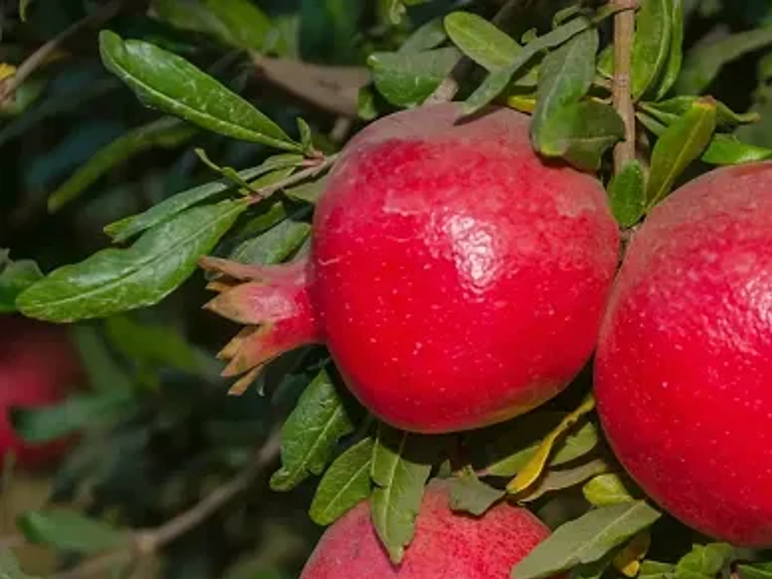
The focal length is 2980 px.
> Along the viewing direction, how far away is the green leaf at x=130, y=269? No need to be exact.
around 67 centimeters
> what length is the green leaf at x=130, y=269
No need to be exact.
around 6 centimeters
